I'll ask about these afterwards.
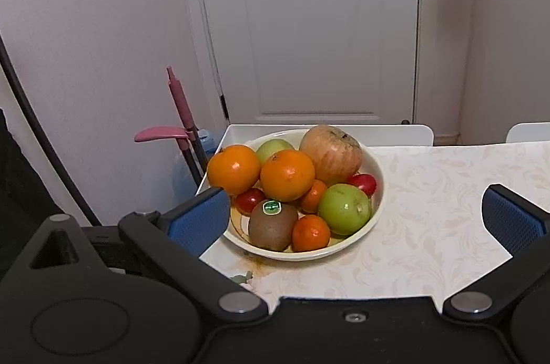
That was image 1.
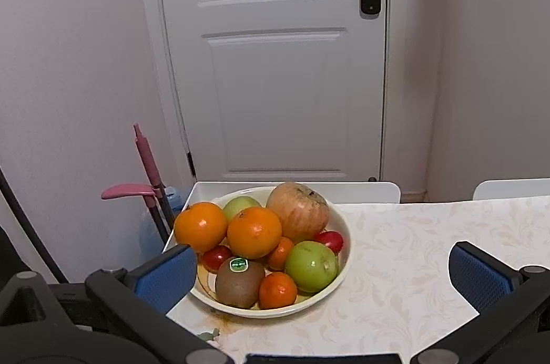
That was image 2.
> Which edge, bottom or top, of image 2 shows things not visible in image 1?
Top
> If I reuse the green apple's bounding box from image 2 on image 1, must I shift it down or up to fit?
Up
